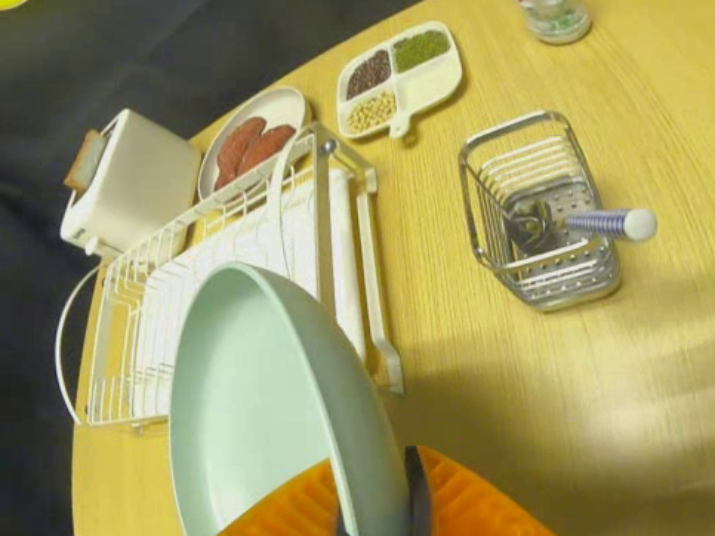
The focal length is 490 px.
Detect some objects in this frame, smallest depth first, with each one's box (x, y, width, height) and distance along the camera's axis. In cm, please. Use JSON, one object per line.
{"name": "purple white handled utensil", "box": [508, 201, 149, 54], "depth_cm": 33.1}
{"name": "metal wire basket", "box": [459, 111, 161, 200], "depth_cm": 37.8}
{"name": "white divided plate", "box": [335, 21, 128, 118], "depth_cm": 47.9}
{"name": "white dish rack", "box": [55, 123, 349, 305], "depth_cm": 48.0}
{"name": "white toaster", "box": [61, 110, 140, 148], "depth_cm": 59.4}
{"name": "white divided plate", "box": [197, 86, 112, 114], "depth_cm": 62.2}
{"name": "plate of sausages", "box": [197, 86, 114, 114], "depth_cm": 63.9}

